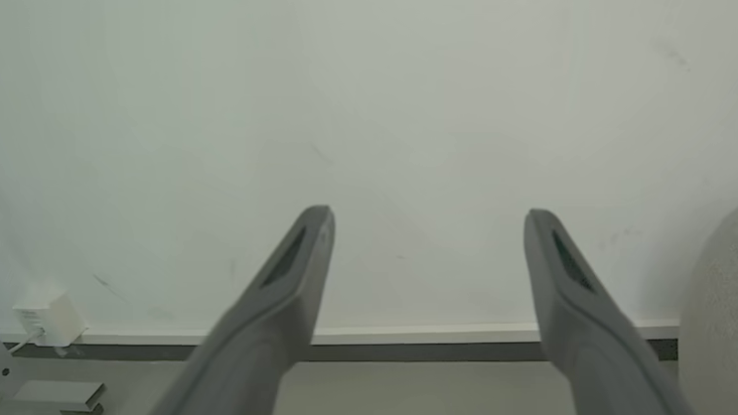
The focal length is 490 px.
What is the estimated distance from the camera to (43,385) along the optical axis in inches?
34.24

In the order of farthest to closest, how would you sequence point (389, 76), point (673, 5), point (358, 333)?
point (358, 333), point (389, 76), point (673, 5)

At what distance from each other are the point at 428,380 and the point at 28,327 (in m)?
0.74

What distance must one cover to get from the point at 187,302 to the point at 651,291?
0.74 m

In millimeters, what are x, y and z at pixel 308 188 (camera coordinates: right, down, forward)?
(-83, -27, 684)

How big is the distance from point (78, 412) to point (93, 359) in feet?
0.62

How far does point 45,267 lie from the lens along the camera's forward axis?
939 mm

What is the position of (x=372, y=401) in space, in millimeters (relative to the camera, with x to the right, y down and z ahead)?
(6, 297, 751)

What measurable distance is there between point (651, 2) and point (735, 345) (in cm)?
33.4

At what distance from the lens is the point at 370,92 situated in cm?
58.6

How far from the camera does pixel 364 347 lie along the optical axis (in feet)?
2.66

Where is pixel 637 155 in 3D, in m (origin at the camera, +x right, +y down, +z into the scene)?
(0.311, -0.060, 0.524)

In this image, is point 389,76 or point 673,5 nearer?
point 673,5

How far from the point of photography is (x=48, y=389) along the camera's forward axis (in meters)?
0.86

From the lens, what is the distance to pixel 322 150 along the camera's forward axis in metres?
0.65

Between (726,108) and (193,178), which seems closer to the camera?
(726,108)

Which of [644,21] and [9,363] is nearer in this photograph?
[644,21]

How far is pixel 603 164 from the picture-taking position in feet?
1.77

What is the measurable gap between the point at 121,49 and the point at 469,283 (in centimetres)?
56.2

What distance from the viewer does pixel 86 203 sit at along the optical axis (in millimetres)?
823

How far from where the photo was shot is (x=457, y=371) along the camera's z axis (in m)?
0.75

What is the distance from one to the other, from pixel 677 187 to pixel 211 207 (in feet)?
2.10

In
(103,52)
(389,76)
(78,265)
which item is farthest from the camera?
(78,265)
